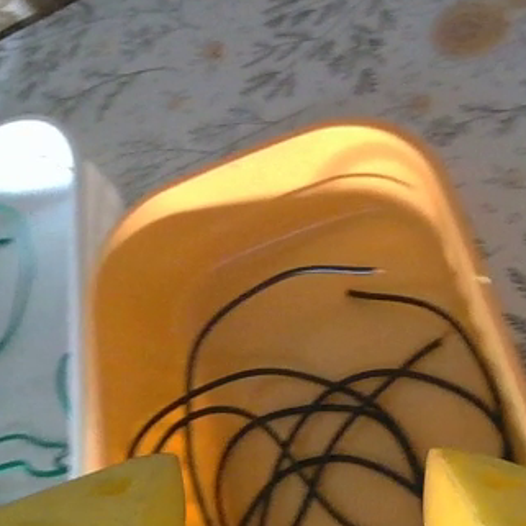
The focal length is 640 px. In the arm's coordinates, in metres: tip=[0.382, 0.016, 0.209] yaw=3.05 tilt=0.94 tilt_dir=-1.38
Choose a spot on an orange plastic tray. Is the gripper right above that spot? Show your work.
Orange plastic tray: at (258, 200)
Going straight down, the gripper lands at: (470, 522)
Offset right in the picture ≈ -0.076 m
Offset up in the picture ≈ 0.143 m
Picture right, in the arm's axes = (cos(yaw), sin(yaw)) = (cos(3.05), sin(3.05)) = (-0.996, 0.091)
Picture up, in the arm's axes = (-sin(yaw), cos(yaw)) = (-0.091, -0.996)
Move = offset right × picture right + offset up × picture up = -0.076 × (-0.996, 0.091) + 0.143 × (-0.091, -0.996) = (0.063, -0.149) m
Goal = tip + move = (0.382, 0.016) + (0.063, -0.149) = (0.445, -0.133) m
Length of the move = √(0.063² + (-0.149)²) = 0.162 m
Lined up (within 0.02 m)? 0.162 ≥ 0.02, so no
